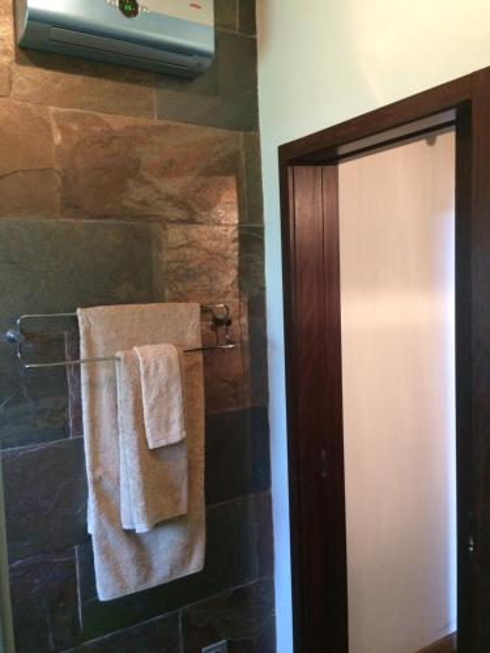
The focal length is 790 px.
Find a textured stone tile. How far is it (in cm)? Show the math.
Location: (190, 589)
Opposite edges: (82, 622), (259, 533)
Size in the image = sqrt((259 - 82)^2 + (622 - 533)^2) = 198 px
Real size: about 57.1 cm
Depth = focal length * real size / size in the image = 790 * 57.1 / 198 = 227.8 cm
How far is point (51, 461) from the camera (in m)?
2.016
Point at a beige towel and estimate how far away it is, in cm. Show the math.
Location: (102, 448)
Opposite edges: (133, 304), (141, 589)
Size in the image = sqrt((141 - 133)^2 + (589 - 304)^2) = 285 px
Real size: about 74.1 cm
Depth = focal length * real size / size in the image = 790 * 74.1 / 285 = 205.4 cm
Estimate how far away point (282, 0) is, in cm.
216.7
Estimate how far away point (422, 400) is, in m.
2.693
